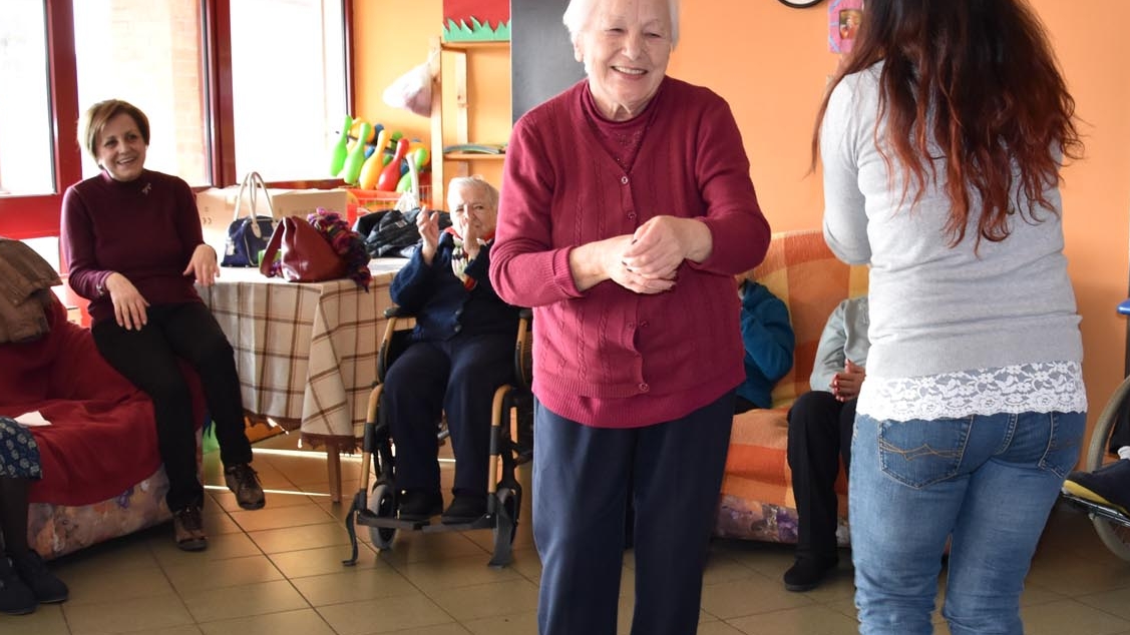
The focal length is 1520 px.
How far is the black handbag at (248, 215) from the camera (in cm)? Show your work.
Edge pixels: (257, 171), (231, 267)
Actual size ≈ 34.5 cm
Size in pixels = √((257 - 231)² + (267 - 171)²) = 99 px
Distance from the camera = focal length × actual size / size in pixels = 1520 × 34.5 / 99 = 529.7 cm
